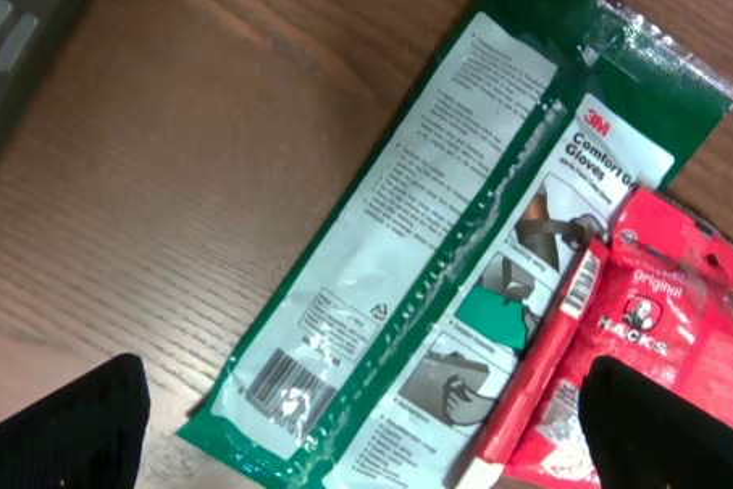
**Question:** If you walked around to the far side and faced the camera, would the red snack packet at (688, 312) be on your right or left relative to the white barcode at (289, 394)?
**Answer:** left

**Question:** Which direction, right or left, would a camera pan that heads away from the red snack packet at (688, 312)?
**Answer:** left

**Question:** In OpenGL-style texture coordinates with v = 0 at the bottom of the image, which has the greater v, the red snack packet at (688, 312) or the white barcode?
**Answer:** the red snack packet

